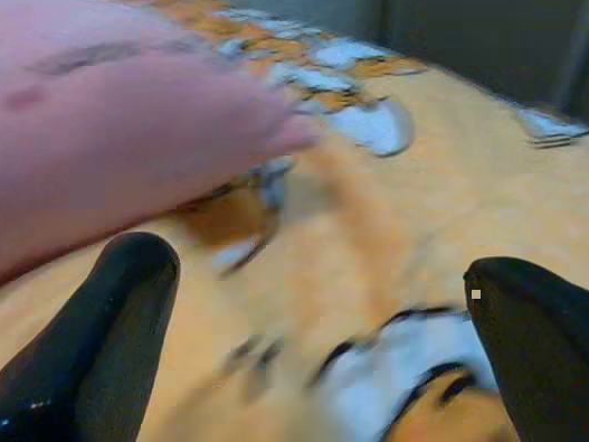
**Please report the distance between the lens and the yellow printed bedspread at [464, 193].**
Approx. 39.1 cm

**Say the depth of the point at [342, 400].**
Approx. 23.9 cm

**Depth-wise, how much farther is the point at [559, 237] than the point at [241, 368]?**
Approx. 15.2 cm

